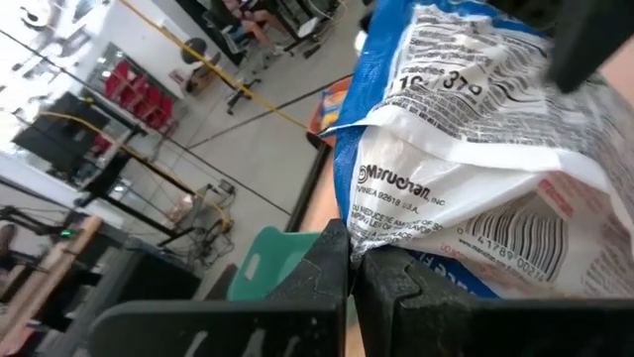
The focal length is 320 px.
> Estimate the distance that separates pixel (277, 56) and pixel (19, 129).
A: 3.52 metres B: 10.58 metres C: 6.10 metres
A: 3.52 metres
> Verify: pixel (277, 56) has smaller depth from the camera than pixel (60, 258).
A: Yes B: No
B: No
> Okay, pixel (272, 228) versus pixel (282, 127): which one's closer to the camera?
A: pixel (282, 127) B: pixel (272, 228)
B: pixel (272, 228)
